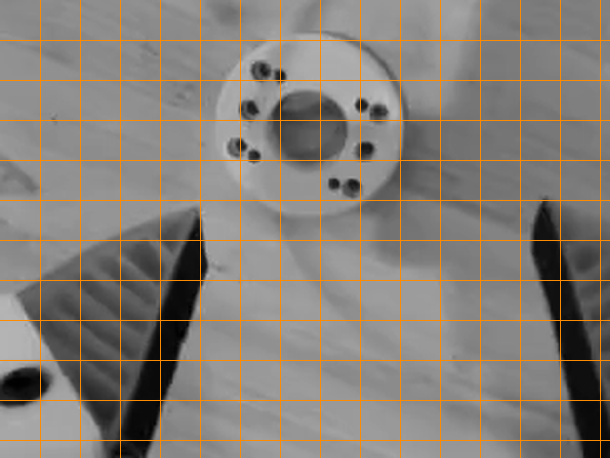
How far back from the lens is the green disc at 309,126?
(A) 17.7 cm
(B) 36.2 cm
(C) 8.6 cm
(B)
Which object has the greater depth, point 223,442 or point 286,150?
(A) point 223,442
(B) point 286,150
(A)
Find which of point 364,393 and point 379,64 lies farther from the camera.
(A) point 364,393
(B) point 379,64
(A)
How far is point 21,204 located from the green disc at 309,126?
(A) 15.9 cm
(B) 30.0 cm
(A)
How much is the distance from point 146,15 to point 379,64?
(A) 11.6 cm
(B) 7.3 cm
(A)
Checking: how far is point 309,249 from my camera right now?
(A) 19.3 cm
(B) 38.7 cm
(B)
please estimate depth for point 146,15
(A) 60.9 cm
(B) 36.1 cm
(B)
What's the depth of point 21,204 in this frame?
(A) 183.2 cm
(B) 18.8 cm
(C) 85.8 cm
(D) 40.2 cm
(D)
